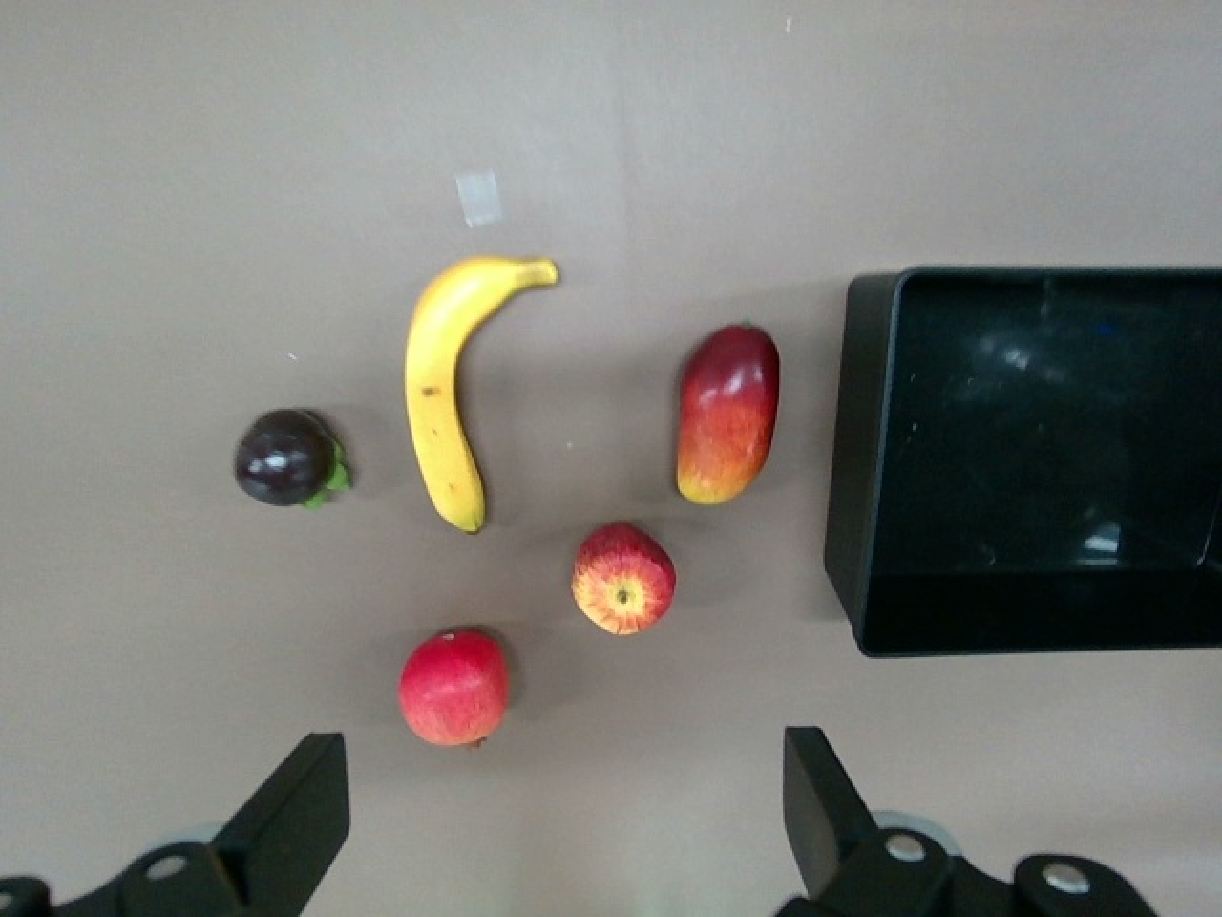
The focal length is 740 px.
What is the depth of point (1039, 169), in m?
0.47
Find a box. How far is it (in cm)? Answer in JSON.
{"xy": [1032, 623], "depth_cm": 49.3}
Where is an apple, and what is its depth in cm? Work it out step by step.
Pixel: (621, 577)
Edges: (583, 541), (660, 618)
Apparent size = sqrt((660 - 583)^2 + (618 - 541)^2) = 109 px
Physical size ≈ 7.3 cm
Distance from the camera = focal length * physical size / apparent size = 740 * 7.3 / 109 = 49.6 cm
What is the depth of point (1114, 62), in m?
0.46
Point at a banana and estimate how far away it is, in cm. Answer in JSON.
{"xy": [445, 394], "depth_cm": 46.7}
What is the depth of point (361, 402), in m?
0.50
